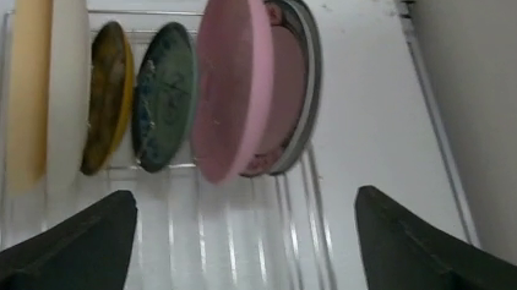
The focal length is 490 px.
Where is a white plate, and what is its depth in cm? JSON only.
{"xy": [66, 72], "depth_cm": 35.0}
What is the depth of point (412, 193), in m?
0.590
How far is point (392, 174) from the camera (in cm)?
59.4
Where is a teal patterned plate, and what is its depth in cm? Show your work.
Position in the image: (164, 96)
Opposite edges: (158, 171), (170, 22)
Size in the image = √((170 - 158)² + (171 - 22)²) = 149 px
Physical size ≈ 14.5 cm
Distance = focal length · physical size / size in the image = 490 · 14.5 / 149 = 47.7 cm
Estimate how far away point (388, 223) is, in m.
0.110
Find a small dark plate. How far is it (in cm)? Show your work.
Position in the image: (109, 98)
Opposite edges: (103, 165), (117, 22)
Size in the image = √((117 - 103)² + (165 - 22)²) = 144 px
Physical size ≈ 12.9 cm
Distance = focal length · physical size / size in the image = 490 · 12.9 / 144 = 43.9 cm
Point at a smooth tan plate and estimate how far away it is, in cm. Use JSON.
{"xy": [28, 96], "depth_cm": 33.7}
